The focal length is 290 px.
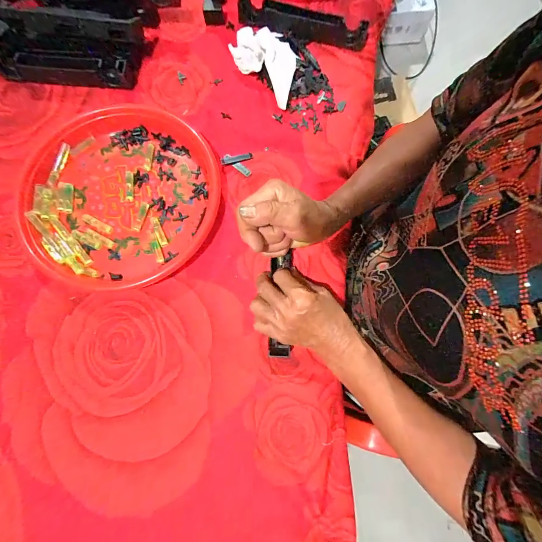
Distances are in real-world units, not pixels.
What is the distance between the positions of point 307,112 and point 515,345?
39.1 centimetres

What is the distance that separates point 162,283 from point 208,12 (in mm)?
423

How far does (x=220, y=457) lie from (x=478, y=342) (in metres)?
0.28

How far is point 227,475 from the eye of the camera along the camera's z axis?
320mm

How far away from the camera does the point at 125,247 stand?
38.2 cm

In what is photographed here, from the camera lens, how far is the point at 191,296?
371 millimetres

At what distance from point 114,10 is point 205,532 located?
27.33 inches

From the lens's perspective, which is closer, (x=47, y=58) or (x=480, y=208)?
(x=480, y=208)

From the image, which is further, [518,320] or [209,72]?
[209,72]

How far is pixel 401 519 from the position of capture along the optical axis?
1.45 m

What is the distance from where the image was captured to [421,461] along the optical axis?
11.15 inches

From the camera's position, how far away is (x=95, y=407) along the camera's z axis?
333mm

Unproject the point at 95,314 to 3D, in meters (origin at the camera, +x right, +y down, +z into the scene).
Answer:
(-0.217, 0.054, 0.365)

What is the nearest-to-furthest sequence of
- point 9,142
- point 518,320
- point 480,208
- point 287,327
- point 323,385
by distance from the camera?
point 518,320, point 480,208, point 287,327, point 323,385, point 9,142

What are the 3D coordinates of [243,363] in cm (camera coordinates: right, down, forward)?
(-3.3, 11.0, 35.0)

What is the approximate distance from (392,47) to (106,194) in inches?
45.81

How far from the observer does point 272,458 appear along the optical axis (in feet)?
1.06

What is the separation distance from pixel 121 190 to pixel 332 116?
12.46 inches

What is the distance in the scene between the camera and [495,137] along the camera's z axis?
8.00 inches

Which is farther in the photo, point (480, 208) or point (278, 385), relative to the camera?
point (278, 385)

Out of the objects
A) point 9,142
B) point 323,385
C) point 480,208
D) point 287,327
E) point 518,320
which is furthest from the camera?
point 9,142

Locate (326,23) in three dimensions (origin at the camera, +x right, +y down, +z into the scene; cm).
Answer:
(8.3, -37.1, 44.1)

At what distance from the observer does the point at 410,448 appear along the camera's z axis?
28.8 centimetres
